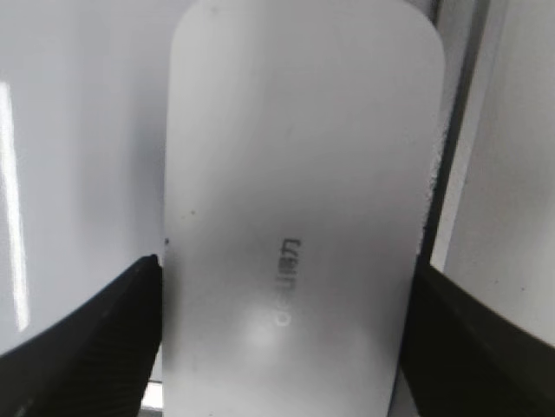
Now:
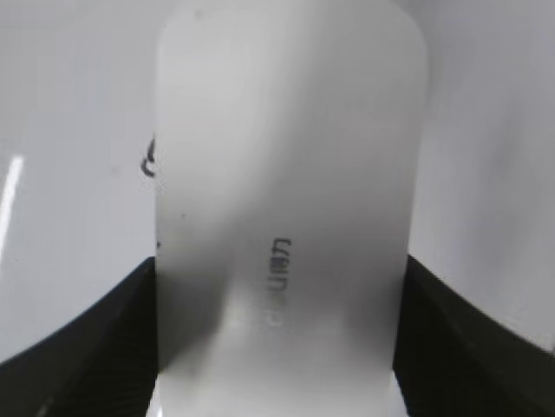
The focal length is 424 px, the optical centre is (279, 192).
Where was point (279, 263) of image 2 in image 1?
moved
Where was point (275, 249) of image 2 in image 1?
moved
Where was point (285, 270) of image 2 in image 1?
moved
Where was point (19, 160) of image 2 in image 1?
out of view
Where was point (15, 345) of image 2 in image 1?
out of view
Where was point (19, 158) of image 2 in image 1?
out of view
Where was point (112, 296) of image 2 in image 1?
on the gripper
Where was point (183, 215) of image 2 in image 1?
moved
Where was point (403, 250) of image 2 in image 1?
moved
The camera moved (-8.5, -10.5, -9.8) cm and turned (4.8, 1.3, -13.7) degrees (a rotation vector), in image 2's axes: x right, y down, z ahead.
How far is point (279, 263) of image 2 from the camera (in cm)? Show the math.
Match in image 1: it moved, so can't triangulate
Depth by eye ~ 10.1 cm
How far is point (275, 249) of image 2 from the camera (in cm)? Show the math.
Match in image 1: it moved, so can't triangulate
Depth by eye ~ 10.1 cm
